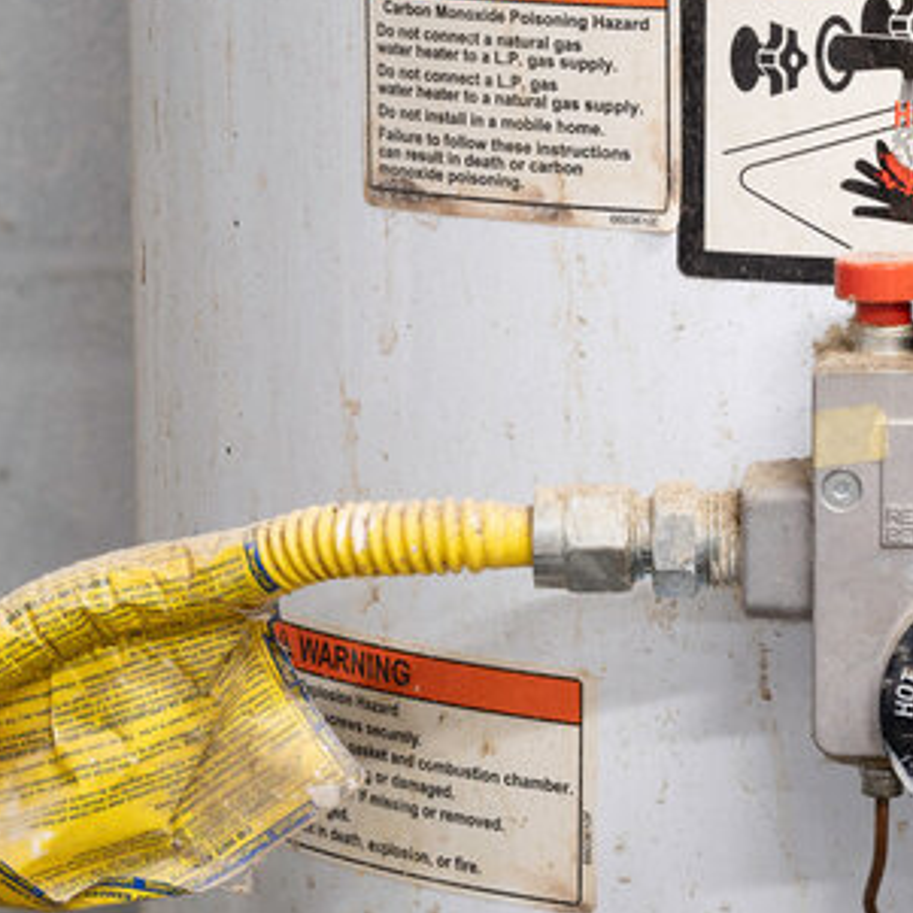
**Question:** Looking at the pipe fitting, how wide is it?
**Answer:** I'd put it at 23 millimeters.

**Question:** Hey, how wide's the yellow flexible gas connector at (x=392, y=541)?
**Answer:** I'd say 17 millimeters.

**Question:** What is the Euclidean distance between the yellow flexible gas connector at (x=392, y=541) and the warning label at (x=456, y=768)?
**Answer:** They're about 90 millimeters apart.

